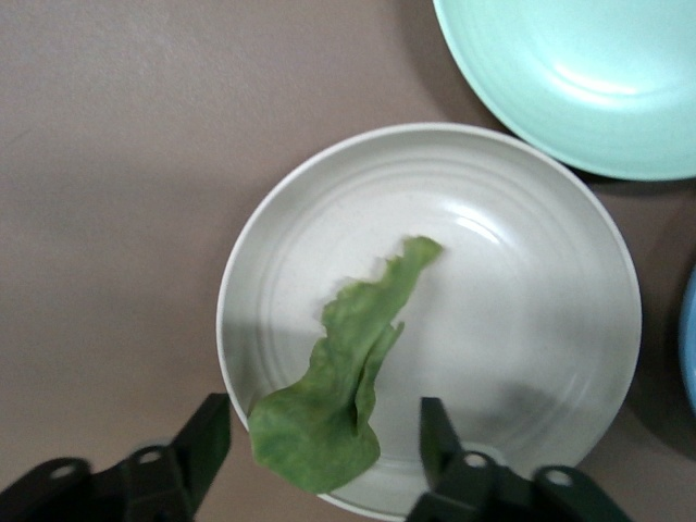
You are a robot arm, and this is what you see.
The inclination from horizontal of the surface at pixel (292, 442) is 15°.
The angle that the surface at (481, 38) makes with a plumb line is 61°.
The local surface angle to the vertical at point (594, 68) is 89°.
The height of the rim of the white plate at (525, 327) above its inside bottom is 1.9 cm.
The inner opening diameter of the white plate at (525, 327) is 18.4 cm.
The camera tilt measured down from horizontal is 79°.
